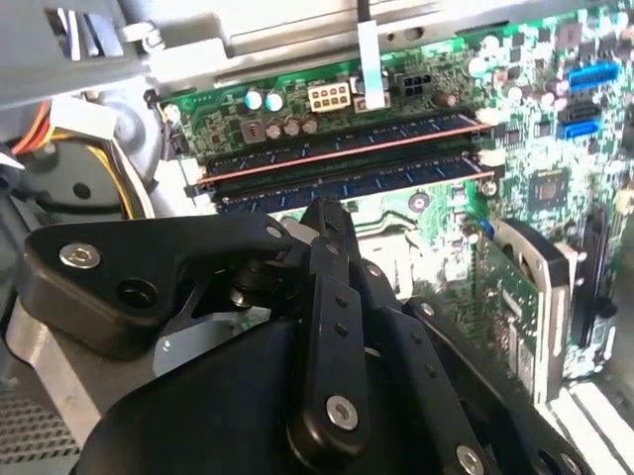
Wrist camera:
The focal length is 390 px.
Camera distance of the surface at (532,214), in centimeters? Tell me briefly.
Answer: The surface at (532,214) sits 22.6 centimeters from the camera.
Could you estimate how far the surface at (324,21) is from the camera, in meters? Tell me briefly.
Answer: The surface at (324,21) has a depth from the camera of 0.193 meters.
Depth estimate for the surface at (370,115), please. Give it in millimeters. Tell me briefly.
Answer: In camera coordinates, the surface at (370,115) has a depth of 197 millimeters.
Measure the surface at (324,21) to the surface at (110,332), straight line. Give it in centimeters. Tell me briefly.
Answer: The surface at (110,332) lies at a distance from the surface at (324,21) of about 18.2 centimeters.
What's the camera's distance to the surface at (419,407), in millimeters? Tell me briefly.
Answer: Seen from the camera, the surface at (419,407) lies at a depth of 71 millimeters.
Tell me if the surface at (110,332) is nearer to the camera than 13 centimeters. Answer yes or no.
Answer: yes
